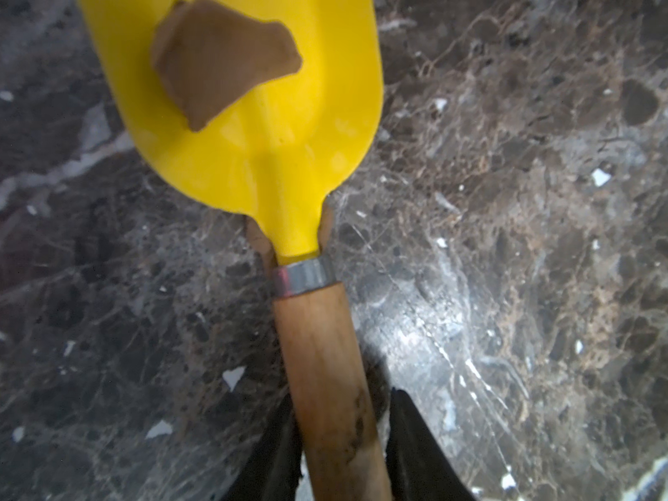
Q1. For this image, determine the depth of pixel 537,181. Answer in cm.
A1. Around 10.2 centimetres.

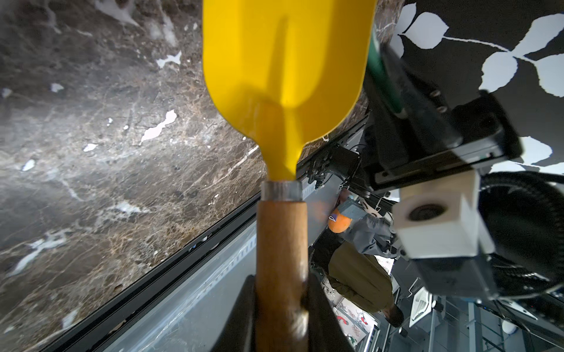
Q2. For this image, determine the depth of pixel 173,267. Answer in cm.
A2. Around 22.8 centimetres.

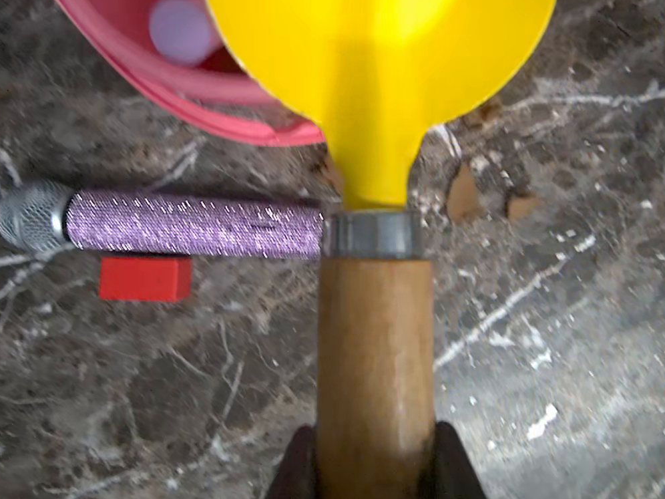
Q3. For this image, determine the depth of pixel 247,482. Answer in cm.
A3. Around 37.6 centimetres.

